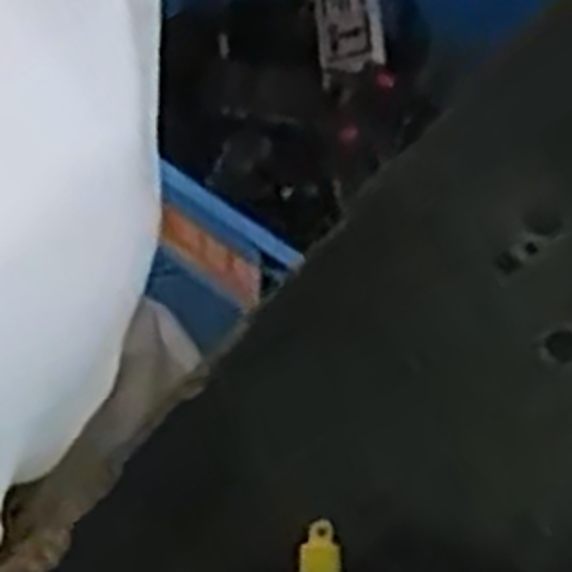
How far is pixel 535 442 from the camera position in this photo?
37.8 cm

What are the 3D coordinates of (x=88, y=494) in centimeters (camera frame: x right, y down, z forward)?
(-5.1, 5.4, 36.2)

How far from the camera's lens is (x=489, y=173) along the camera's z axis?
438mm

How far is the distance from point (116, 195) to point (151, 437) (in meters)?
0.125

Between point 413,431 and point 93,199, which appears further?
point 413,431

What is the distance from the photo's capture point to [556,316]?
40.4cm

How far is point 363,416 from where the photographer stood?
0.378m

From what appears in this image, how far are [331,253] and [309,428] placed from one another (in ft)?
0.199

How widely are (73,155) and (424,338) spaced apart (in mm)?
168

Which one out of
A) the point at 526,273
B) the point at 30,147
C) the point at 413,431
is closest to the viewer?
the point at 30,147

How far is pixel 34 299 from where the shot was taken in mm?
259

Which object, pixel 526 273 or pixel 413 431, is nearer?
pixel 413 431

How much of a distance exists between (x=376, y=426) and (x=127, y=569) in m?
0.076

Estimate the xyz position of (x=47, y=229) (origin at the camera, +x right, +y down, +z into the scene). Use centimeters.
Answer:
(-4.2, -1.0, 25.4)

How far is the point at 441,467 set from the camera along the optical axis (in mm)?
369

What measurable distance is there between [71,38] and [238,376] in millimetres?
161

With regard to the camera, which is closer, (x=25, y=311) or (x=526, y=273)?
(x=25, y=311)

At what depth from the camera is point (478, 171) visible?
437mm

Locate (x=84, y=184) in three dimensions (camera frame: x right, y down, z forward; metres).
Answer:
(-0.036, -0.018, 0.256)

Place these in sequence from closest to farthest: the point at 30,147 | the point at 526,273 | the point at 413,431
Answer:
the point at 30,147
the point at 413,431
the point at 526,273

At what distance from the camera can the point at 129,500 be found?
0.362 meters

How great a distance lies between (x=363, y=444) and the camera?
37.2cm

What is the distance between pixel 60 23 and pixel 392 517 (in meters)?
0.166
